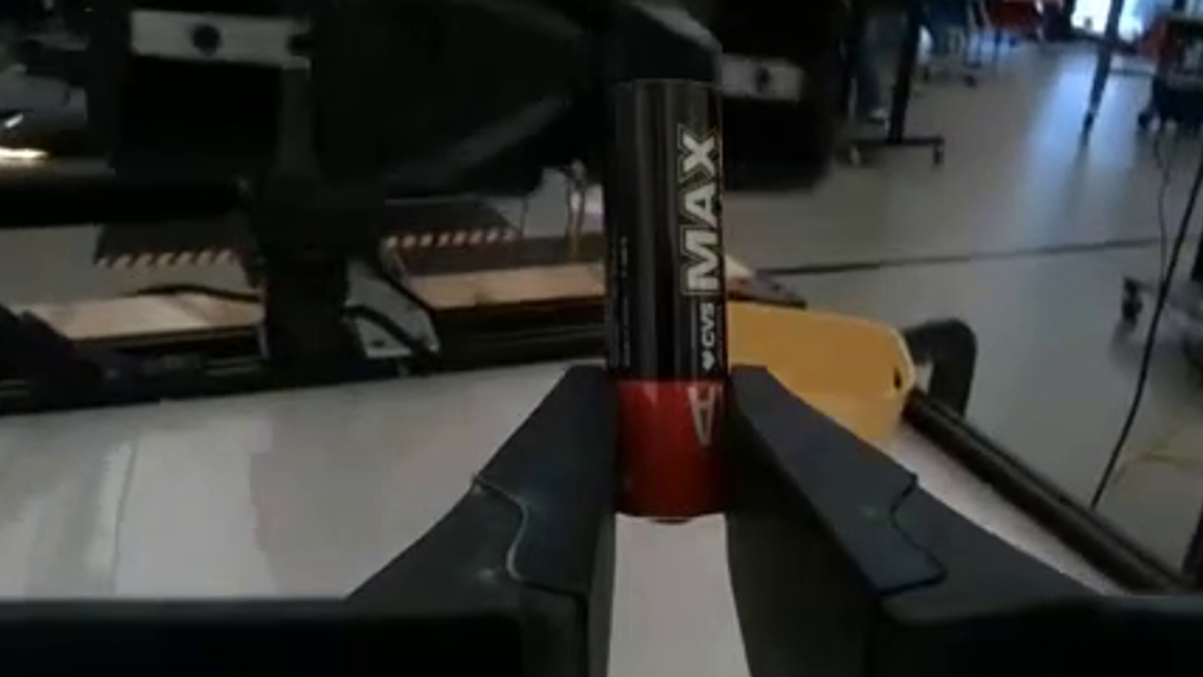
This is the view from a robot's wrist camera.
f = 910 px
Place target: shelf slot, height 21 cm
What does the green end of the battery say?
The end with lettering is red rather than green, and it shows a letter A.
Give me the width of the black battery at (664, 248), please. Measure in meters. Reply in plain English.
It measures about 0.013 m.
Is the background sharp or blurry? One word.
Blurry
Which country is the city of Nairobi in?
Kenya
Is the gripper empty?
No, it's holding something.
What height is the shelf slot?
The shelf slot is at a height of 21 cm.
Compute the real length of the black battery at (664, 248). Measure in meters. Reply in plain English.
Around 0.047 m long.
